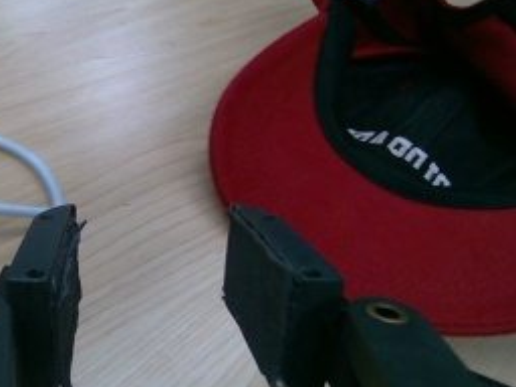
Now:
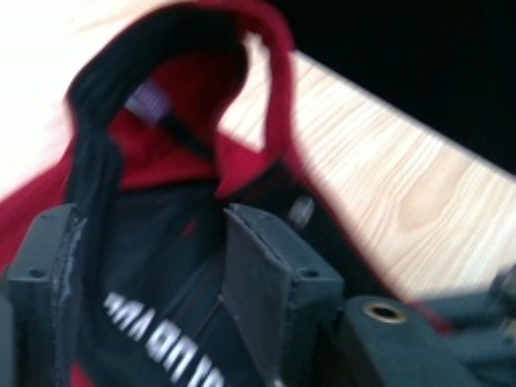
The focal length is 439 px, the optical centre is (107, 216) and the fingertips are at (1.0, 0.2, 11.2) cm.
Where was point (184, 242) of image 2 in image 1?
[404, 93]
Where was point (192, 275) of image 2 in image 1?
[418, 108]
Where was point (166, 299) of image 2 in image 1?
[397, 124]
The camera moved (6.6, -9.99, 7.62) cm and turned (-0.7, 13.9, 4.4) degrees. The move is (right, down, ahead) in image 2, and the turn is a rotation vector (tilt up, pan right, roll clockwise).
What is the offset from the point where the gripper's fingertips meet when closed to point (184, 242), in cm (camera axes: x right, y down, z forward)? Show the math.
Same point in image 1: (404, 93)
Lens distortion: small
Without the rotation = (404, 93) rotated by (0.7, -13.9, -4.4) degrees = (260, 86)
Disparity in y = 86 - 242 = -156 px
Pixels from centre = 86 - 216 = -130 px
Depth = (focal length * move down - pixels from centre * move ahead) / disparity = (439 * (-9.99) - (-130) * 7.62) / (-156) = (-4385.61 - (-990.6)) / (-156) = -3395.01 / (-156) = 21.8 cm
Right of the camera = (x - centre x) * depth / focal length = (184 - 107) * 21.8 / 439 = 3.8 cm
Down from the camera = (y - centre y) * depth / focal length = (242 - 216) * 21.8 / 439 = 1.3 cm
Offset = (right, down, depth) - fingertips = (3.8, 1.3, 21.8) - (1.0, 0.2, 11.2) = (2.8, 1.1, 10.6) cm
Between the fingers? no
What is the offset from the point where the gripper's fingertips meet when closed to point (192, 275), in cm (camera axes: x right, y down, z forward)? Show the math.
Same point in image 1: (418, 108)
Lens distortion: small
Without the rotation = (418, 108) rotated by (0.7, -13.9, -4.4) degrees = (272, 99)
Disparity in y = 99 - 275 = -176 px
Pixels from centre = 99 - 216 = -117 px
Depth = (focal length * move down - pixels from centre * move ahead) / disparity = (439 * (-9.99) - (-117) * 7.62) / (-176) = (-4385.61 - (-891.54)) / (-176) = -3494.07 / (-176) = 19.9 cm
Right of the camera = (x - centre x) * depth / focal length = (192 - 107) * 19.9 / 439 = 3.9 cm
Down from the camera = (y - centre y) * depth / focal length = (275 - 216) * 19.9 / 439 = 2.7 cm
Offset = (right, down, depth) - fingertips = (3.9, 2.7, 19.9) - (1.0, 0.2, 11.2) = (2.9, 2.5, 8.7) cm
Between the fingers? no
